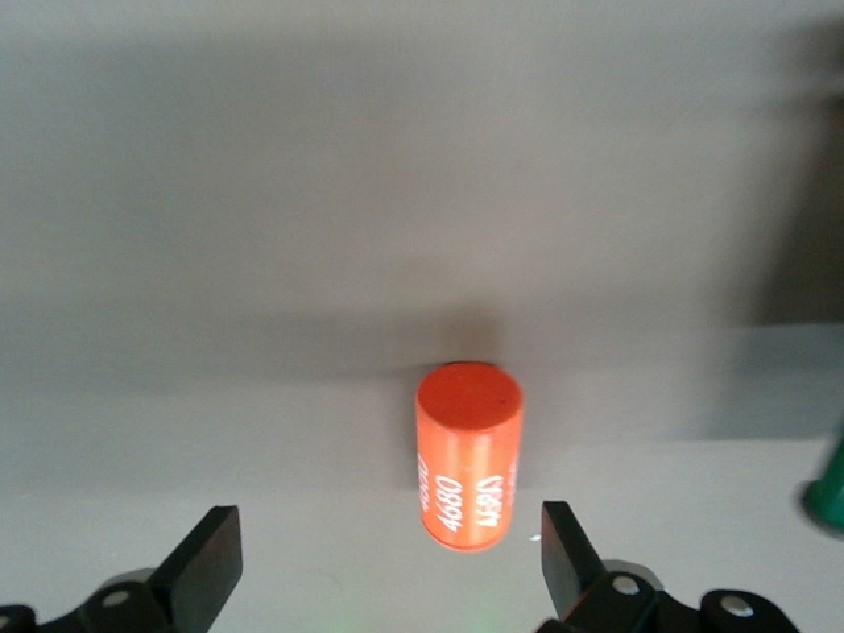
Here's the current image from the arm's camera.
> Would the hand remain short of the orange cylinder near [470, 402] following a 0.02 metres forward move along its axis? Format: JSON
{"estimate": true}
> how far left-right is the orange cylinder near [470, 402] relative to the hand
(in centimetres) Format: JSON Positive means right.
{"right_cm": 2.9}
